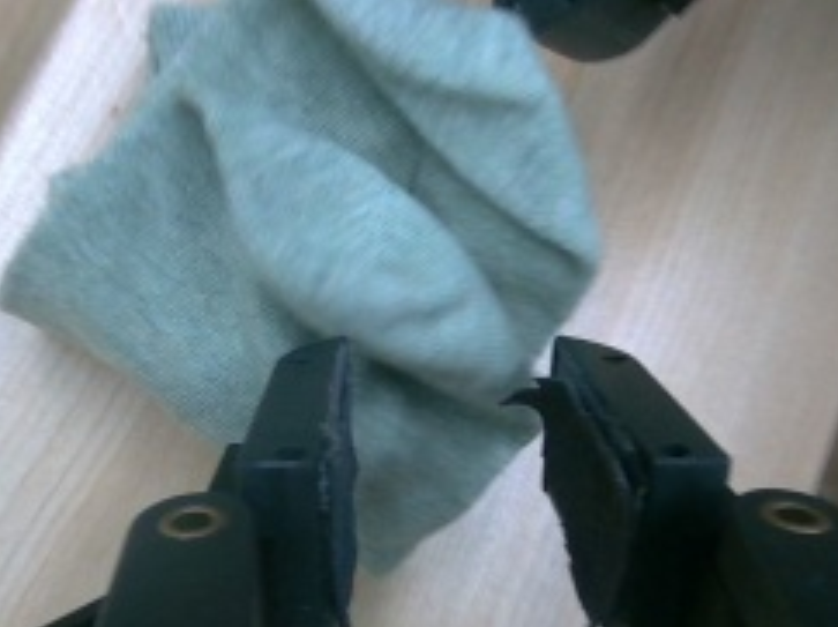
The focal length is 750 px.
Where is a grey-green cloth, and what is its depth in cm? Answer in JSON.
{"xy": [330, 192], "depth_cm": 9.7}
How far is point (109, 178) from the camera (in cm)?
10.4
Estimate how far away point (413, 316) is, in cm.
9.5
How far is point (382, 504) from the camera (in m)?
0.11
